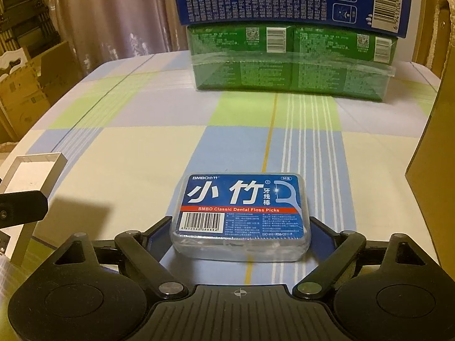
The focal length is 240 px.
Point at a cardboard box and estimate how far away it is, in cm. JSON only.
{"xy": [443, 151], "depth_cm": 12.4}
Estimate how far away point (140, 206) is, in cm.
18.3
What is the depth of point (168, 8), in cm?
102.0
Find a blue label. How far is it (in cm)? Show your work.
Location: (237, 206)
Opposite edges: (180, 206), (301, 206)
Size in the image = 301 - 180 = 121 px
Actual size: about 7.5 cm
Depth = focal length * actual size / size in the image = 240 * 7.5 / 121 = 14.9 cm
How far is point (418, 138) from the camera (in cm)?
21.8
